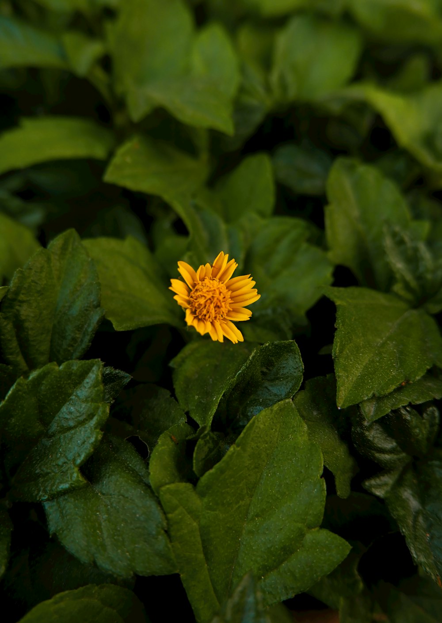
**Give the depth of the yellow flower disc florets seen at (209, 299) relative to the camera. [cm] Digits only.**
18.8

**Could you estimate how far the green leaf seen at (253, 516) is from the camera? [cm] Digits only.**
17.6

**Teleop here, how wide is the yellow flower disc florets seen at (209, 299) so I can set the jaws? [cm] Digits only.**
1.0

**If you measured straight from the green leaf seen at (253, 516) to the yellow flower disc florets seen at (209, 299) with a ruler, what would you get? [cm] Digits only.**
5.1

